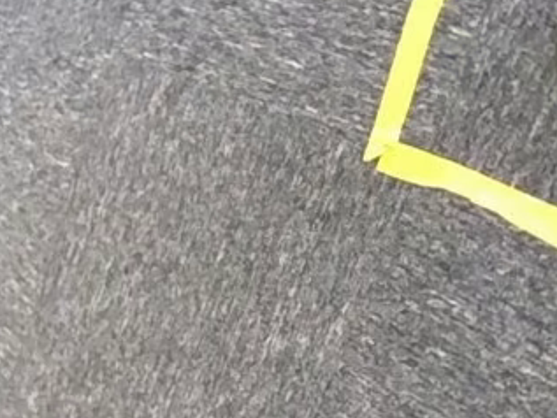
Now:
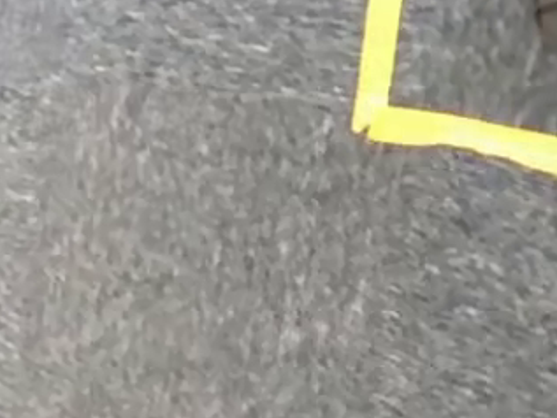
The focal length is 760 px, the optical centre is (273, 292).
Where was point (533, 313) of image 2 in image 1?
[495, 366]
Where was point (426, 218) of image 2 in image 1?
[414, 256]
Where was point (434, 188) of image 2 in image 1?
[427, 229]
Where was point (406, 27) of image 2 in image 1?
[429, 70]
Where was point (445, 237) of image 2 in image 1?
[428, 278]
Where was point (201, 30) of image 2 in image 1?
[243, 36]
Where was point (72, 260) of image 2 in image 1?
[93, 231]
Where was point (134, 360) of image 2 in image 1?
[132, 336]
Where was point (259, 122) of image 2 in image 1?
[280, 134]
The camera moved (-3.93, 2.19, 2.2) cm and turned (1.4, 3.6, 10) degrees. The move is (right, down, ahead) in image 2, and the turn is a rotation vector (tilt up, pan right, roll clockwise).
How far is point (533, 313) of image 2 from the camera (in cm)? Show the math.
Match in image 1: (495, 366)
Lens distortion: small
With the camera's turn undone = (495, 366) rotated by (-1.4, -3.6, -10) degrees = (456, 348)
Shift in x = 456 - 533 = -77 px
Pixels from centre = 456 - 273 = 183 px
Depth = (focal length · move right - pixels from centre · move ahead) / shift = (760 · (-3.93) - 183 · 2.2) / (-77) = (-2986.8 - 402.6) / (-77) = -3389.4 / (-77) = 44.0 cm
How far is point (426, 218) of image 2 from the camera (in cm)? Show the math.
Match in image 1: (414, 256)
Lens distortion: small
With the camera's turn undone = (414, 256) rotated by (-1.4, -3.6, -10) degrees = (359, 255)
Shift in x = 359 - 426 = -67 px
Pixels from centre = 359 - 273 = 86 px
Depth = (focal length · move right - pixels from centre · move ahead) / shift = (760 · (-3.93) - 86 · 2.2) / (-67) = (-2986.8 - 189.2) / (-67) = -3176 / (-67) = 47.4 cm
